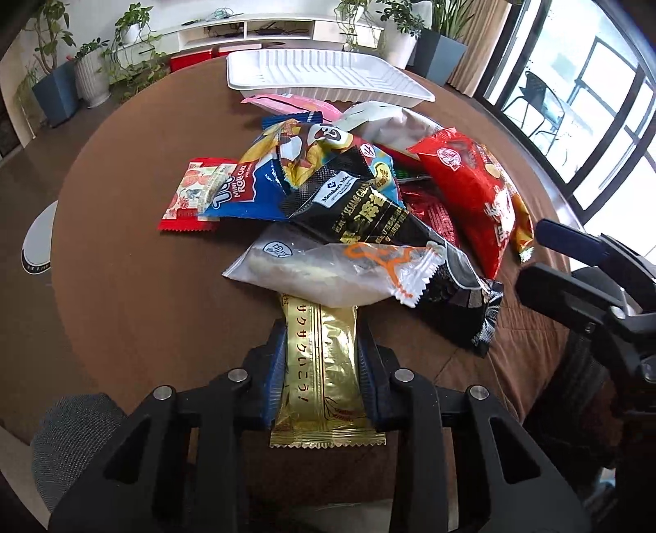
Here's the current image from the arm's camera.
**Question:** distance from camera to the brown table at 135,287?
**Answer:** Roughly 11.3 centimetres from the viewpoint.

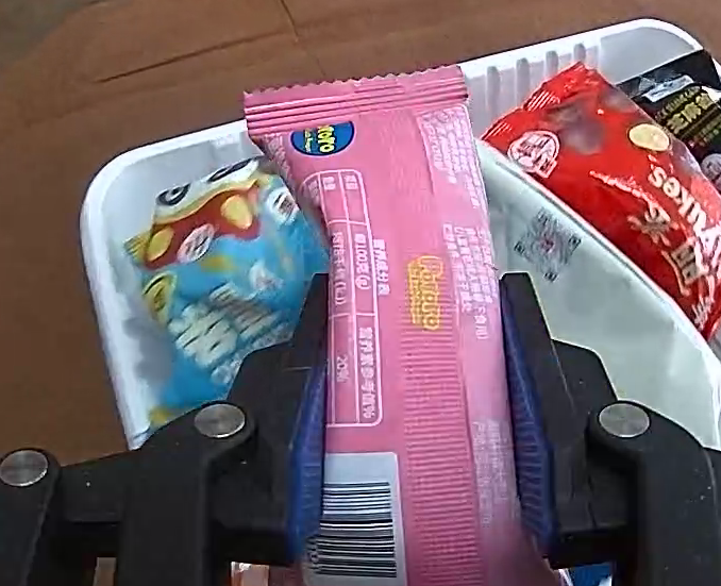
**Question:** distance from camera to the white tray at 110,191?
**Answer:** Roughly 25.1 centimetres from the viewpoint.

